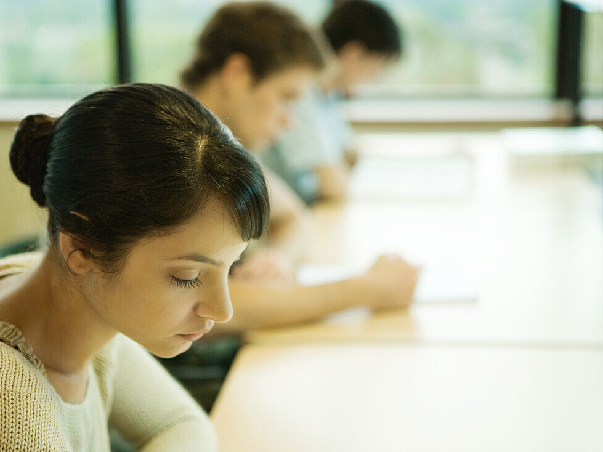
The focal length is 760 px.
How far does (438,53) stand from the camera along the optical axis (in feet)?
11.7

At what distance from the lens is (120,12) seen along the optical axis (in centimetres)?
347

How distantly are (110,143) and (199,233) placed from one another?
12 centimetres

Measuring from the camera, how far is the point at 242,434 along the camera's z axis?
0.96 metres

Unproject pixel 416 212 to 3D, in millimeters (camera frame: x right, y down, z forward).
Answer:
(325, -39, 2152)

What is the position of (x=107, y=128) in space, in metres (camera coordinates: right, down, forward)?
(-0.18, -0.09, 0.70)

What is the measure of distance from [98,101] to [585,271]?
1.20 meters

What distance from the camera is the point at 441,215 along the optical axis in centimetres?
211

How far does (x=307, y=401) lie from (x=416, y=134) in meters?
2.60

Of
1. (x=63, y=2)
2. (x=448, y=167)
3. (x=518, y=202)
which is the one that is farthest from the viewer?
(x=63, y=2)

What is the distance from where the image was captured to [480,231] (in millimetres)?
1928

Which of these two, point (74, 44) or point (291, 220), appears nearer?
point (291, 220)

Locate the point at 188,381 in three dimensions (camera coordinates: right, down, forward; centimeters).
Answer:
(-23, 31, 153)

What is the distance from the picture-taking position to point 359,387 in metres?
1.09

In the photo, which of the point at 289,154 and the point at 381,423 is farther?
the point at 289,154

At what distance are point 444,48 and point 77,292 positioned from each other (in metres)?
3.05

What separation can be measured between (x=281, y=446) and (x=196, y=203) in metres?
0.37

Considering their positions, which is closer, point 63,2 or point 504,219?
point 504,219

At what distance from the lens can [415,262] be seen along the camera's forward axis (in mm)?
1692

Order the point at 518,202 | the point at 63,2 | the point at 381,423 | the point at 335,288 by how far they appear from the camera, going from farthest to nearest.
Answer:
the point at 63,2
the point at 518,202
the point at 335,288
the point at 381,423

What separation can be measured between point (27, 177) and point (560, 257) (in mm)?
1256

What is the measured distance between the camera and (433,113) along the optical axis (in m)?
3.59

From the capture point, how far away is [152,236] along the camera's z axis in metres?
0.72
